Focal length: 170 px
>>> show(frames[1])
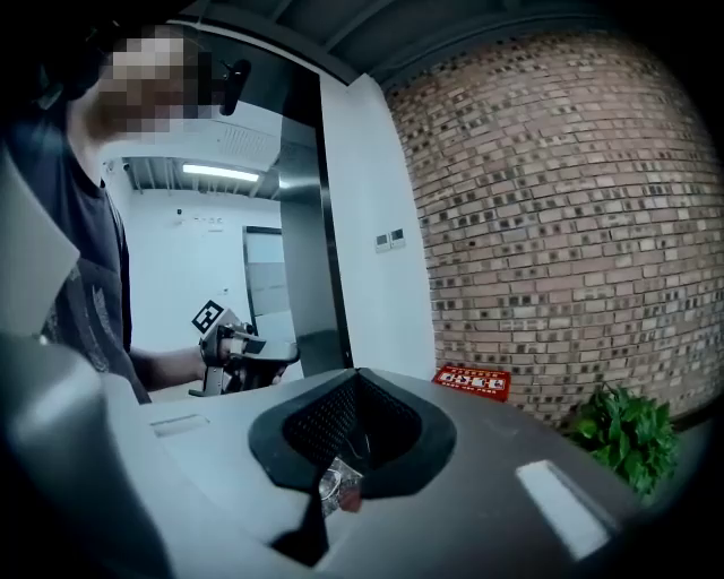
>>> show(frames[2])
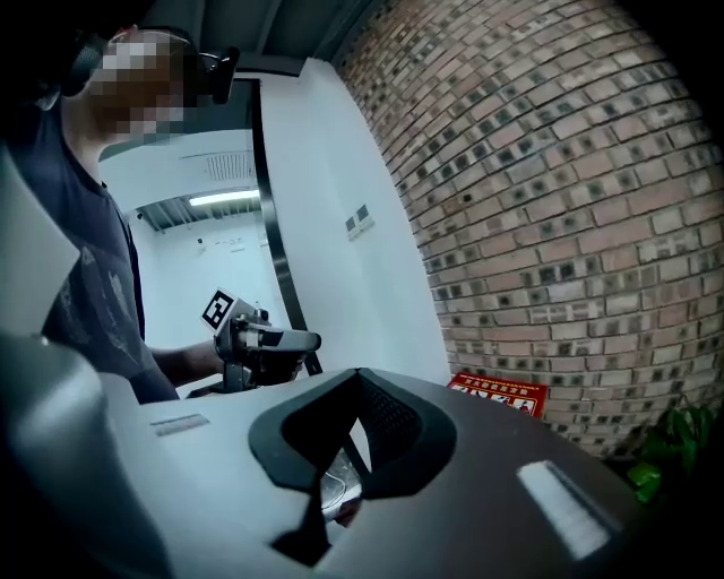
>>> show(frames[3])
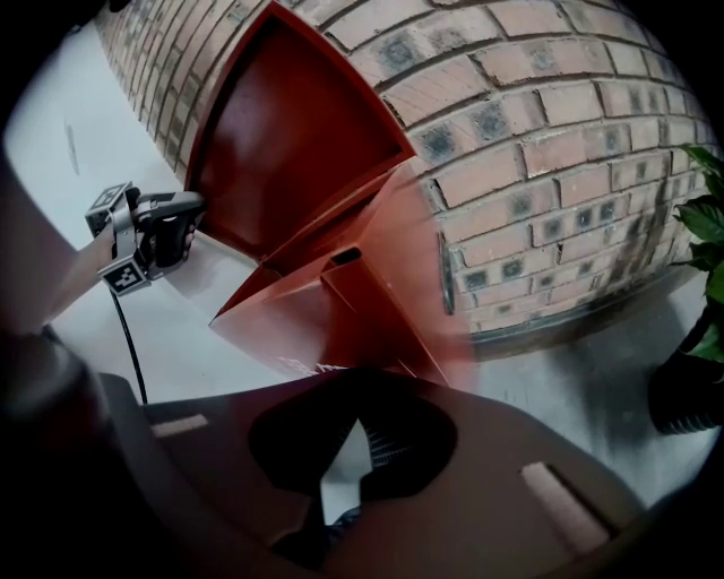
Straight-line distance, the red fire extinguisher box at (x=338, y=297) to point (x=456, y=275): 30.1 centimetres.
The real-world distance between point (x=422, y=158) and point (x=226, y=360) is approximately 52.8 centimetres.
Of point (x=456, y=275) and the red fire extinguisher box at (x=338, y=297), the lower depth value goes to the red fire extinguisher box at (x=338, y=297).
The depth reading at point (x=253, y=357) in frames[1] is 21.0 centimetres.
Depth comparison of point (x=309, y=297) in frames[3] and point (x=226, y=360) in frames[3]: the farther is point (x=226, y=360) in frames[3].
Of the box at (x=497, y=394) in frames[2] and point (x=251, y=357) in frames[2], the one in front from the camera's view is point (x=251, y=357) in frames[2].
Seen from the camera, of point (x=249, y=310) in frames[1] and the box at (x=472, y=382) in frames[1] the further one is point (x=249, y=310) in frames[1].
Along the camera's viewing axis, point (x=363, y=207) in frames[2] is 63.5 centimetres out.
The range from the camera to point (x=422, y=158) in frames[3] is 18.5 centimetres.
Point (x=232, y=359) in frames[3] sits 32.0 centimetres from the camera.
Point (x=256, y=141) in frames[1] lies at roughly 133.0 centimetres from the camera.
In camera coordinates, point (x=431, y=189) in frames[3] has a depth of 21.1 centimetres.
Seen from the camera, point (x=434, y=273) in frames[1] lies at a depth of 92.2 centimetres.
